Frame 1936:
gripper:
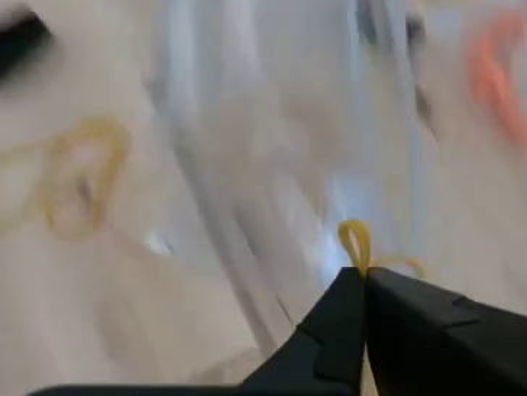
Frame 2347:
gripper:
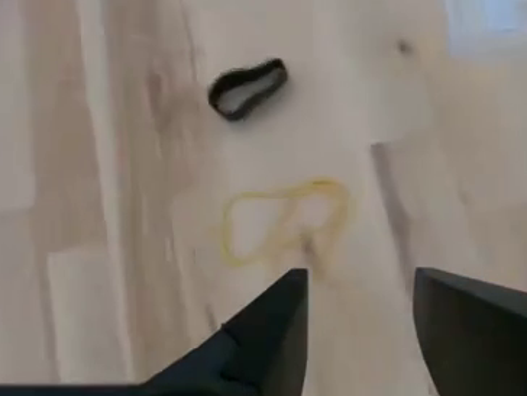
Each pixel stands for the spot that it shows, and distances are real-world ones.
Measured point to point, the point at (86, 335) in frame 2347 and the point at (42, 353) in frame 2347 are 31 millimetres apart.
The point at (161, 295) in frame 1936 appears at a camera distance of 237 millimetres.
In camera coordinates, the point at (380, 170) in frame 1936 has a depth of 247 millimetres.
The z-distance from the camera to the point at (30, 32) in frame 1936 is 295 millimetres.
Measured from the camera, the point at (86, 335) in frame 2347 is 309 millimetres away.
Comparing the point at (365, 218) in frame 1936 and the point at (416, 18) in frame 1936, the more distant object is the point at (416, 18) in frame 1936.
